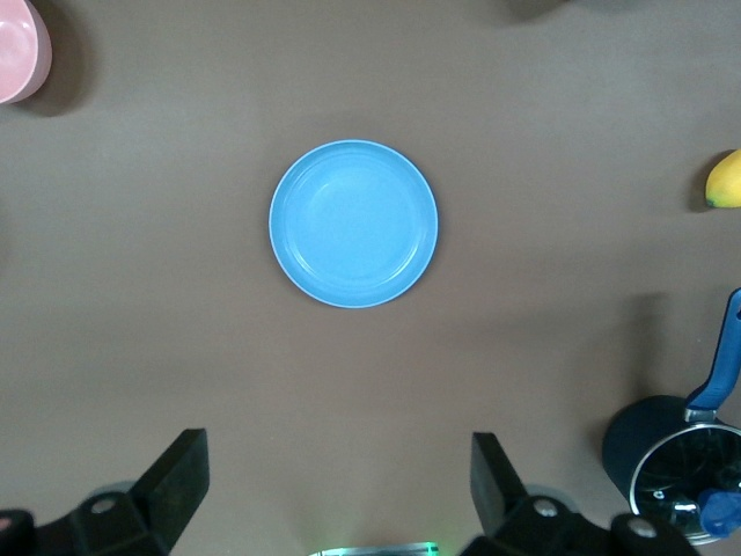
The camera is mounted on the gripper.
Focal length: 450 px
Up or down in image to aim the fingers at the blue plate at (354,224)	Up
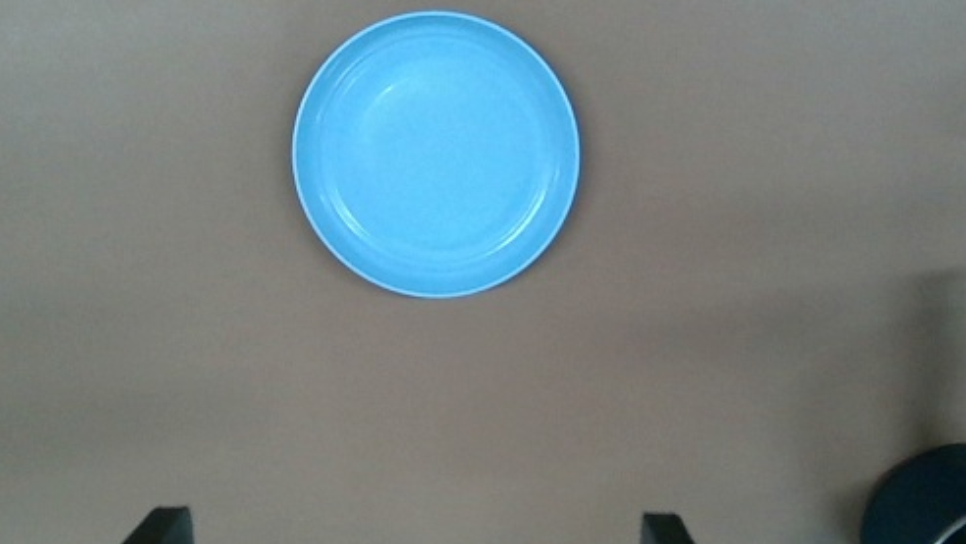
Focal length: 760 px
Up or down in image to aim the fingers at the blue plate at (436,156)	Up
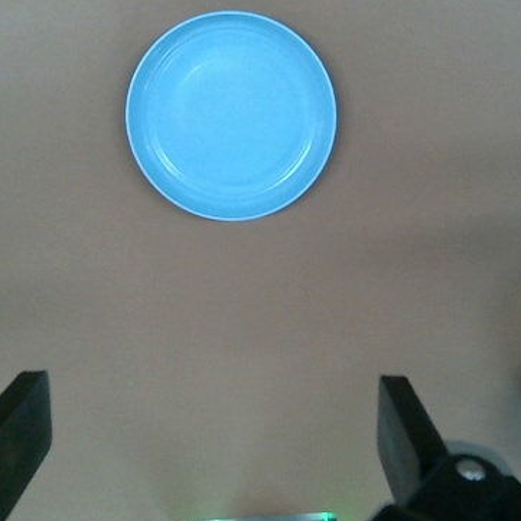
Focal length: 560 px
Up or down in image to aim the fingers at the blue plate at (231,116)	Up
